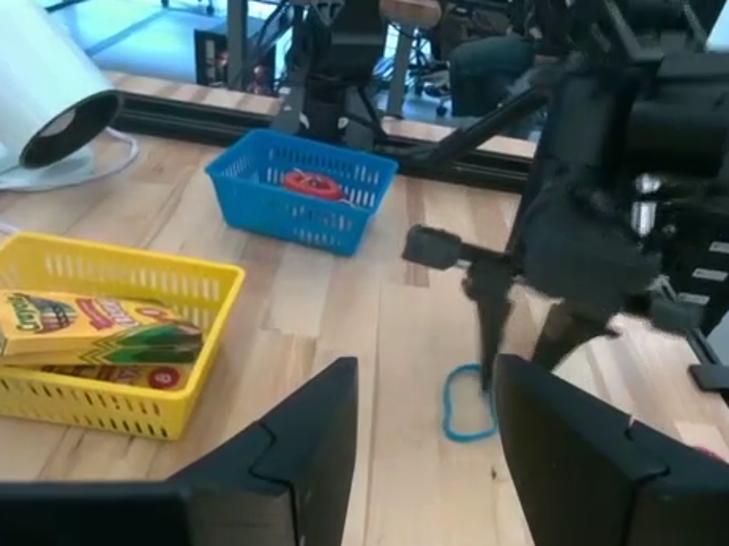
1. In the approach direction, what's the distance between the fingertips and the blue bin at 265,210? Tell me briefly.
35.0 cm in the pointing direction.
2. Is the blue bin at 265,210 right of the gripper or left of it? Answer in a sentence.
Pretty sure it's left.
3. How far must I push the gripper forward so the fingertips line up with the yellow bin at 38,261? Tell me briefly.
22.4 cm more.
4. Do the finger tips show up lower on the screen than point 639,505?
No.
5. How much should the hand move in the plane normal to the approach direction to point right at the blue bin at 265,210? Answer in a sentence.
It's 11.8 cm left and 3.4 cm down.
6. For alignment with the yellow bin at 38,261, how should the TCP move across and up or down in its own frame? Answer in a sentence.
Shift 24.1 cm left and 4.2 cm down.
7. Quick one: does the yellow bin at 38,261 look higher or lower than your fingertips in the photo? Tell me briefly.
In the photo, the yellow bin at 38,261 appears higher than the fingertips.
